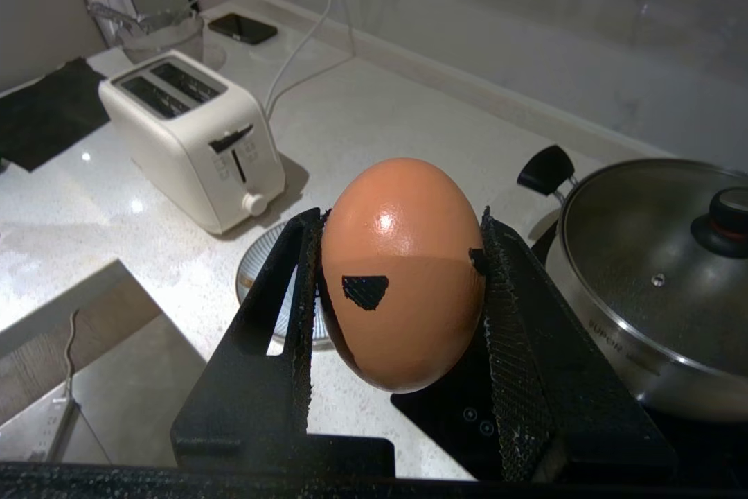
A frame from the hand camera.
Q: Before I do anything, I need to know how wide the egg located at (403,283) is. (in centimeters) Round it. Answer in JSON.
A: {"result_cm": 3}
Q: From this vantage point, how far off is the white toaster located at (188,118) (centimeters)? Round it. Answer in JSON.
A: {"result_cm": 50}
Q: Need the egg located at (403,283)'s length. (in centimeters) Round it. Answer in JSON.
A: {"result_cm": 6}
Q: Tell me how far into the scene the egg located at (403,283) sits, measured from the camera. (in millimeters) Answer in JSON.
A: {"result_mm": 92}
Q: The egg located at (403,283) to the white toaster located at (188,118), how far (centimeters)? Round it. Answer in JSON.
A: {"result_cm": 48}
